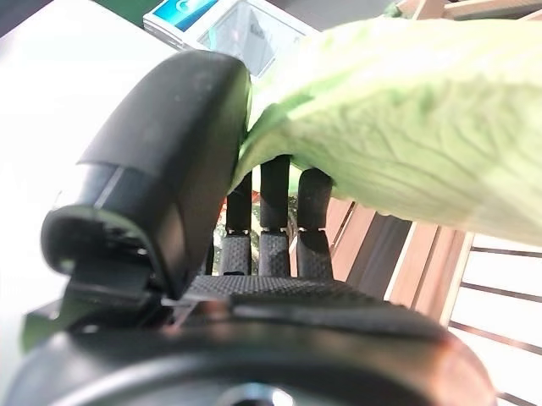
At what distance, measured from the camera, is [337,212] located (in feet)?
1.269

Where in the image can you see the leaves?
[406, 128]

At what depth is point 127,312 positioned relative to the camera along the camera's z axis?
0.051 m

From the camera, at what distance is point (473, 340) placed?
1.274 ft
